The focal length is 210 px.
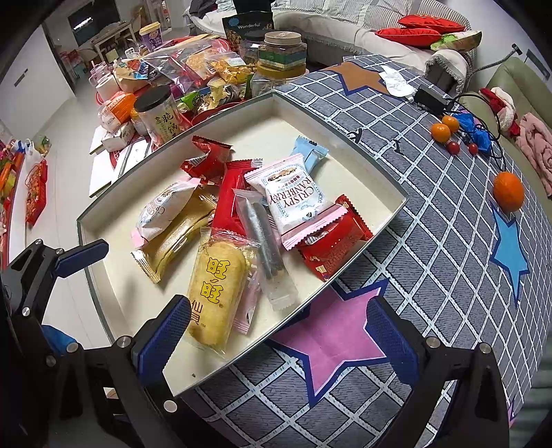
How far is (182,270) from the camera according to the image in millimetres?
172

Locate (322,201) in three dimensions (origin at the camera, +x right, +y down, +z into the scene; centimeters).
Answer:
(3.4, -2.6, 16.1)

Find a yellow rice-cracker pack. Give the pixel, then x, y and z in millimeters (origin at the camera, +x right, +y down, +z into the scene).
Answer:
(216, 293), at (-43, 40, 140)

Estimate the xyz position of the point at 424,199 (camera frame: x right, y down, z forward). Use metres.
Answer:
(0.176, -0.044, 0.210)

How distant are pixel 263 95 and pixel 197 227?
0.18 m

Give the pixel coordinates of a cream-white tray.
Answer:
[104,283]

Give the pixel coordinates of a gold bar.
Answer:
[176, 234]

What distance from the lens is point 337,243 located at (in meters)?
0.16

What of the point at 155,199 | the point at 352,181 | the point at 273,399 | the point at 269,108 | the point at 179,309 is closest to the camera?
the point at 179,309

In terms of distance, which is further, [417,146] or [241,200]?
[417,146]

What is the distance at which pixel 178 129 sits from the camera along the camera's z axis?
0.43 metres

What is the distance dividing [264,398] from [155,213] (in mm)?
176

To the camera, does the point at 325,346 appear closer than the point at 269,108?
Yes

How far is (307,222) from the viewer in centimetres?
16.1

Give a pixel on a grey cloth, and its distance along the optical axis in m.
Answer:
[431,214], 0.203 m

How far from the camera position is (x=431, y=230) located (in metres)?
0.20

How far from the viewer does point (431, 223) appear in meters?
0.20

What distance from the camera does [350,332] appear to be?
0.16m

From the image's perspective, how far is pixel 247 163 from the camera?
19.8 centimetres

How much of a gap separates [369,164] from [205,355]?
231mm

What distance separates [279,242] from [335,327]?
86mm
